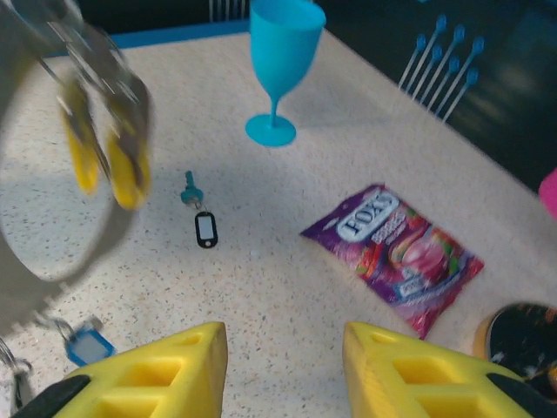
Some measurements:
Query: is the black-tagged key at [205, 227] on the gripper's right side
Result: No
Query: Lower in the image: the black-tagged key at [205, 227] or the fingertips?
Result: The fingertips
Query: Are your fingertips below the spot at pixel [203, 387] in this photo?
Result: No
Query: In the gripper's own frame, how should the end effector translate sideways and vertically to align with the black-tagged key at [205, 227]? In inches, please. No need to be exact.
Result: Left 3 inches; down 4 inches
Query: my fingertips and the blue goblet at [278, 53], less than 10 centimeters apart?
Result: No
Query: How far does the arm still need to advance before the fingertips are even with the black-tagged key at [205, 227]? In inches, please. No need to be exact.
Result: 10 inches
